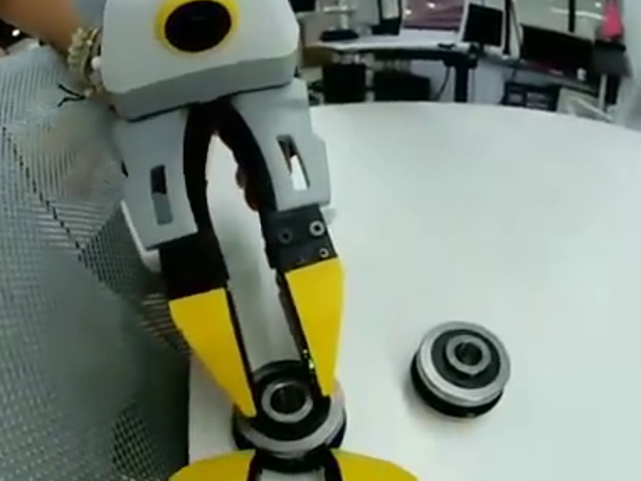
The distance from the camera to the spot at (545, 98) is 167.2 centimetres.
The distance from the camera to the spot at (194, 232) is 12.2 centimetres.
The distance from the camera to the spot at (436, 374) is 12.9 centimetres.
The distance from the camera to the spot at (376, 236) is 24.1 centimetres.
The distance from the camera to the spot at (545, 480) is 10.0 centimetres.
The distance from the camera to the spot at (487, 185) is 30.7 centimetres.
Taking depth into account, the spot at (376, 236) and the spot at (487, 185) are 14.4 centimetres apart.
The photo places the spot at (508, 74) at a depth of 162.3 centimetres.
